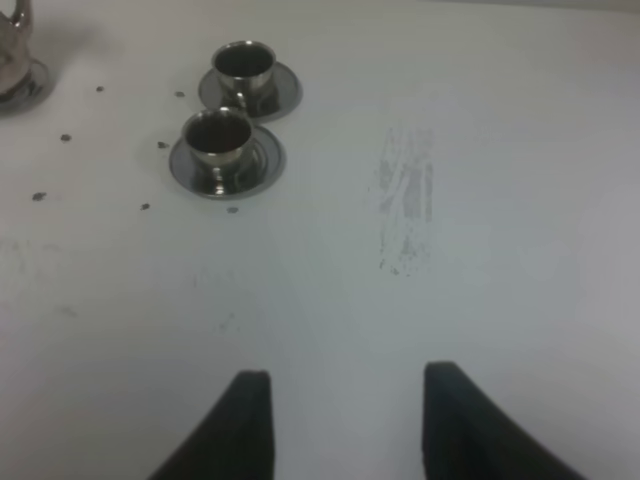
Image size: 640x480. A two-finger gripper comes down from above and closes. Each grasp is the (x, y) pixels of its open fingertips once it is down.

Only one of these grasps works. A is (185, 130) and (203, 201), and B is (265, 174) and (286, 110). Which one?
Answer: A

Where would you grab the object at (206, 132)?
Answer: [[171, 165], [274, 150]]

